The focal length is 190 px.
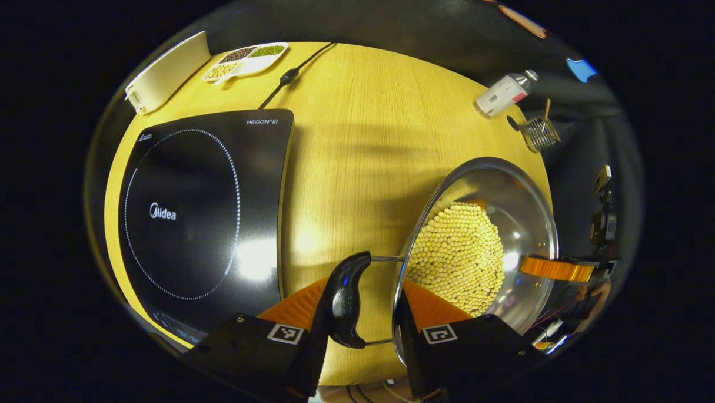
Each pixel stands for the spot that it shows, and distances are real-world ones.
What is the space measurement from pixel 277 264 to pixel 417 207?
6.63 inches

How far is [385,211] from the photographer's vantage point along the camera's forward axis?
0.688ft

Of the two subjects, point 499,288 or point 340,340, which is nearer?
point 340,340

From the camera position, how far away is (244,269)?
130 millimetres

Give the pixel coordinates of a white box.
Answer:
(167, 72)

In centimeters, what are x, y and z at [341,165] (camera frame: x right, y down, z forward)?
(-1.9, -4.7, 21.3)

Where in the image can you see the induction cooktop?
(199, 215)

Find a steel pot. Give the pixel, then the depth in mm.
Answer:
[488,233], 192 mm

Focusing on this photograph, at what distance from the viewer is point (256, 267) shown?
132mm

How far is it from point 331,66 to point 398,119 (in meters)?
0.171

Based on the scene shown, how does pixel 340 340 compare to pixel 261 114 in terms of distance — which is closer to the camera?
pixel 340 340

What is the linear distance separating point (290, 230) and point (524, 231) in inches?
11.62

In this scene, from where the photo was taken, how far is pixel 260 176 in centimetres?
14.7

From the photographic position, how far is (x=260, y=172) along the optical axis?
147 mm

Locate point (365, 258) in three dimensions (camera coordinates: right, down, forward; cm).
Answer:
(0.5, 4.2, 11.5)

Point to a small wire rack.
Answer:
(539, 133)

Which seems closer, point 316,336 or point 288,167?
point 316,336

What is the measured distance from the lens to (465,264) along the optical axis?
177 mm

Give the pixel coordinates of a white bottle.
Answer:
(505, 92)

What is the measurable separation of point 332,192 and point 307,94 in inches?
6.79

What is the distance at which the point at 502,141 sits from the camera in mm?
294

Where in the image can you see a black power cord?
(294, 75)

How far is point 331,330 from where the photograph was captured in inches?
3.42
